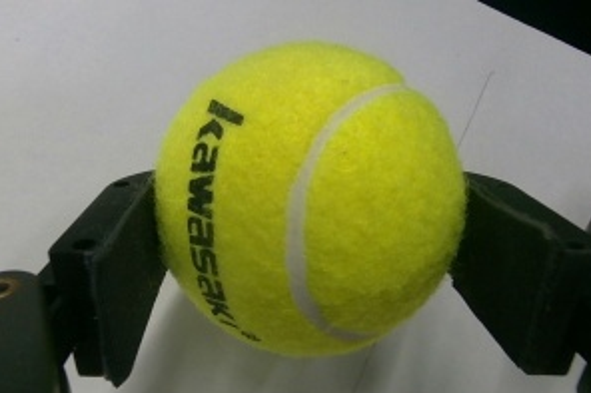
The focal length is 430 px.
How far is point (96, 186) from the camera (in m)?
0.143
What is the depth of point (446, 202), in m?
0.073
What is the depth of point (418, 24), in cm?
22.9
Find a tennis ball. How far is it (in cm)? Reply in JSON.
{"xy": [310, 184], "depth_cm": 6.4}
